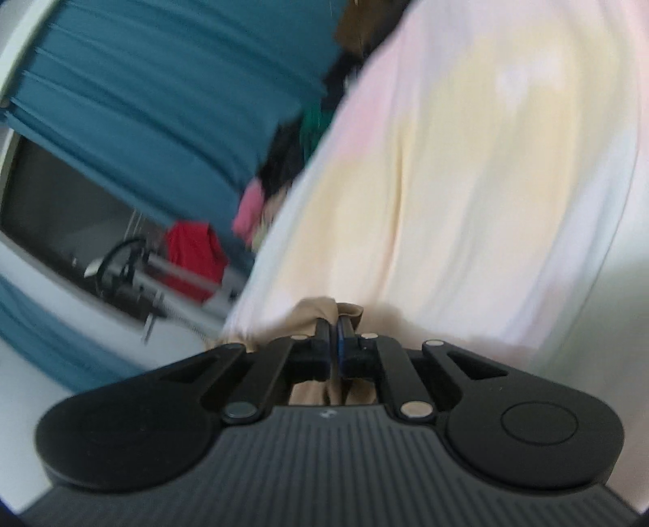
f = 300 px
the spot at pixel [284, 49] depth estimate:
117.8 centimetres.
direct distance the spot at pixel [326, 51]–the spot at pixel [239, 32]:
43.6 centimetres.
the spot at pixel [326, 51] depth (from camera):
121.8 centimetres.
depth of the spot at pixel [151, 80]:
110.4 centimetres.
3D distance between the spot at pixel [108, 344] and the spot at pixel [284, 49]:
204.7 centimetres.
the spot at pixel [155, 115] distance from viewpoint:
115.8 centimetres.
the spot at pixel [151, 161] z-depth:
121.3 centimetres.
